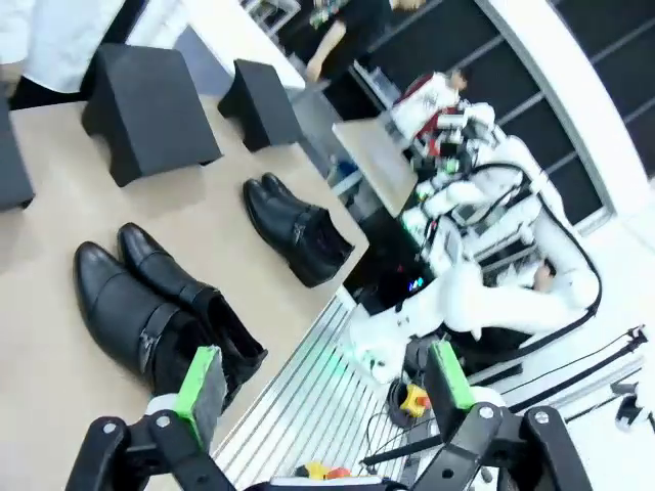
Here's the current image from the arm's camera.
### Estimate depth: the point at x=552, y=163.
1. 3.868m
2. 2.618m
1. 3.868m

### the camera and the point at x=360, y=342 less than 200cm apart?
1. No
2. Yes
2. Yes

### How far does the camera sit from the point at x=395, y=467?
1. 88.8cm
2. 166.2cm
1. 88.8cm

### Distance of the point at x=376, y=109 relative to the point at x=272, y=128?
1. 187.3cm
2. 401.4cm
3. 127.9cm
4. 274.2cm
2. 401.4cm

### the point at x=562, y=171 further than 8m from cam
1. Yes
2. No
2. No

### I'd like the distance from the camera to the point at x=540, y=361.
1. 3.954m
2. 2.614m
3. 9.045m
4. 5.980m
2. 2.614m

